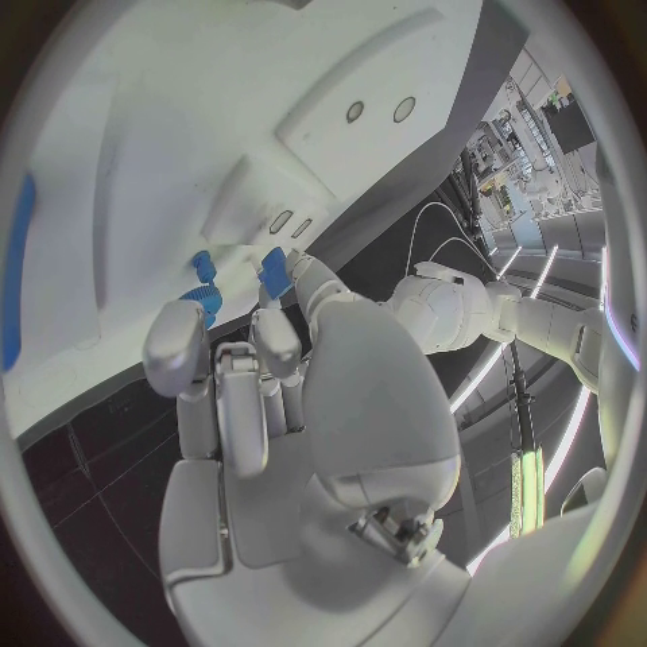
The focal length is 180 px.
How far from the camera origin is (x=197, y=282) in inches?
5.41

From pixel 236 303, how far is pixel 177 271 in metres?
0.153

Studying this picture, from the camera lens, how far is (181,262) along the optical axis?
10.3cm

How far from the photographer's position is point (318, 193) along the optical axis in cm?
14.5

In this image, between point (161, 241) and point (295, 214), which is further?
point (295, 214)

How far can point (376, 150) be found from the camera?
0.419 ft

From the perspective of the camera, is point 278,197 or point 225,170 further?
point 278,197

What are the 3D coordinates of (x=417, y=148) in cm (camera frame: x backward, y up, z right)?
(-16.4, 17.1, 12.2)

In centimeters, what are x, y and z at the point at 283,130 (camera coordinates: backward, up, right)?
(-7.2, 7.9, -1.7)

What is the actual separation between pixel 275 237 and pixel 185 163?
105mm

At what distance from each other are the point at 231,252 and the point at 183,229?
0.058m

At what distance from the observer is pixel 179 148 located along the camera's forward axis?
48mm

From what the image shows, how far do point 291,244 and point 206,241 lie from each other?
0.101 metres

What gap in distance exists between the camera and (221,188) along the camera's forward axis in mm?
82

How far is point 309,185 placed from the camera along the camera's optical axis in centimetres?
12.7

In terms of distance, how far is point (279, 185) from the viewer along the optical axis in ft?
0.344

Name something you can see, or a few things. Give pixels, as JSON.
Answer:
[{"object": "small blue block", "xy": [275, 270]}]

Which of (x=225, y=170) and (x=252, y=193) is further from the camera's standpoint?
(x=252, y=193)
